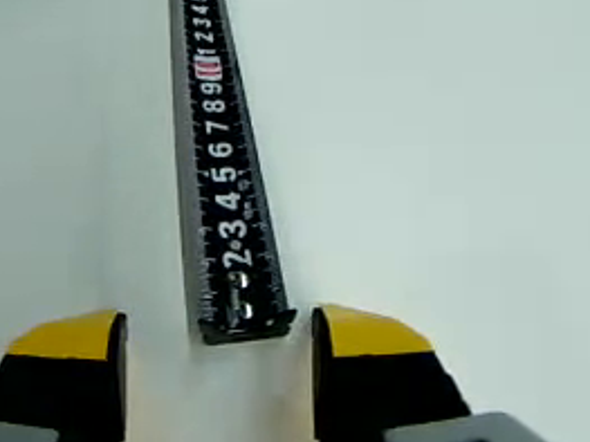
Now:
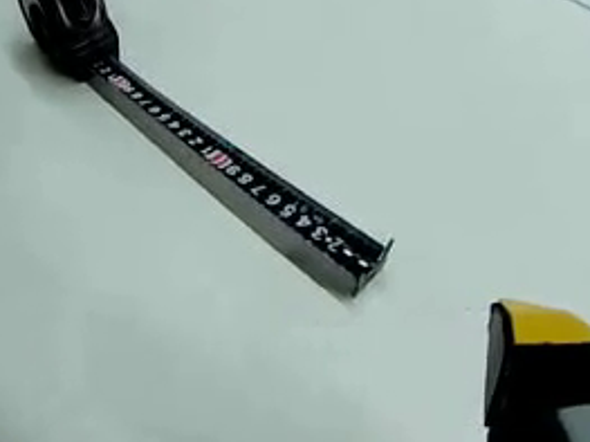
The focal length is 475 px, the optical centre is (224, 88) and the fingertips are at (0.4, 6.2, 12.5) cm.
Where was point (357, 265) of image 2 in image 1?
[235, 307]
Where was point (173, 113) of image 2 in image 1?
out of view
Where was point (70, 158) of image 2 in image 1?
[88, 0]
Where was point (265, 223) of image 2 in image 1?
[188, 173]
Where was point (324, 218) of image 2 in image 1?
[253, 214]
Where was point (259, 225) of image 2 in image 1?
[182, 169]
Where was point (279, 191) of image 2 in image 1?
[235, 144]
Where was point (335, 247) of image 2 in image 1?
[232, 261]
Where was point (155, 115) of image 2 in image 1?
out of view
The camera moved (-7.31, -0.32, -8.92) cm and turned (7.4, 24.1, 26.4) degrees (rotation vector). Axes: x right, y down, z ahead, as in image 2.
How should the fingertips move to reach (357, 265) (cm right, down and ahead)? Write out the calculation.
In image 1: (235, 307)
Lens distortion: large, but it mostly cancels out here
Without the rotation = (235, 307) rotated by (-7.4, -24.1, -26.4) degrees = (153, 411)
Disparity in x = 153 - 357 = -204 px
Pixels from centre = 153 - 224 = -71 px
Depth = (focal length * move right - pixels from centre * move ahead) / disparity = (475 * (-7.31) - (-71) * (-8.92)) / (-204) = (-3472.25 - 633.32) / (-204) = -4105.57 / (-204) = 20.1 cm
Right of the camera ~ 6.1 cm
Down from the camera ~ 8.1 cm
Offset = (right, down, depth) - fingertips = (6.1, 8.1, 20.1) - (0.4, 6.2, 12.5) = (5.7, 1.9, 7.6) cm
Between the fingers? no
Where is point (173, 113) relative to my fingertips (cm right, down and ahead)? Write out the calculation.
In image 1: out of view, so can't triangulate
Depth by eye ~ 28.7 cm
Right of the camera = (x - centre x) * depth / focal length = (173 - 224) * 28.7 / 475 = -3.1 cm
Down from the camera = (y - centre y) * depth / focal length = (113 - 88) * 28.7 / 475 = 1.5 cm
Offset = (right, down, depth) - fingertips = (-3.1, 1.5, 28.7) - (0.4, 6.2, 12.5) = (-3.5, -4.7, 16.2) cm
Between the fingers? no
